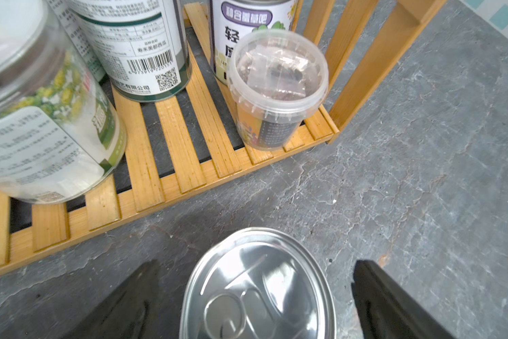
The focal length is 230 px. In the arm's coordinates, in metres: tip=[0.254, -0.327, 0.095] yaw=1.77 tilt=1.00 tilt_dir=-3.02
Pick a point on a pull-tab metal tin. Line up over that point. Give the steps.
Pull-tab metal tin: at (258, 308)
Where the gripper would land: (248, 278)
Offset right in the image ≈ 0.005 m
Offset up in the image ≈ -0.011 m
Image right, in the arm's axes = (cos(yaw), sin(yaw)) = (cos(1.77), sin(1.77)) = (-0.198, 0.980)
Image up, in the arm's axes = (-sin(yaw), cos(yaw)) = (-0.980, -0.198)
Move = offset right · image right + offset up · image up = 0.005 · (-0.198, 0.980) + (-0.011) · (-0.980, -0.198) = (0.010, 0.007) m
Goal = tip + move = (0.254, -0.327) + (0.010, 0.007) = (0.264, -0.320) m
Length of the move = √(0.010² + 0.007²) = 0.012 m
Lined up already (within 0.02 m)? 0.012 < 0.02, so yes
